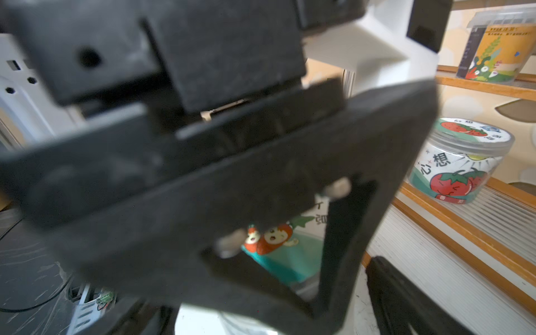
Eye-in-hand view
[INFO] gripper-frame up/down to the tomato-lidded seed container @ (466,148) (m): 0.005 up
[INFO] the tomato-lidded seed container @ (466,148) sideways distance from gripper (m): 0.226 right
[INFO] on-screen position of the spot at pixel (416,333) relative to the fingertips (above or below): below
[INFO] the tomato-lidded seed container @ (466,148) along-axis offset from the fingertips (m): 0.143
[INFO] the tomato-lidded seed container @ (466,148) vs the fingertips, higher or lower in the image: higher
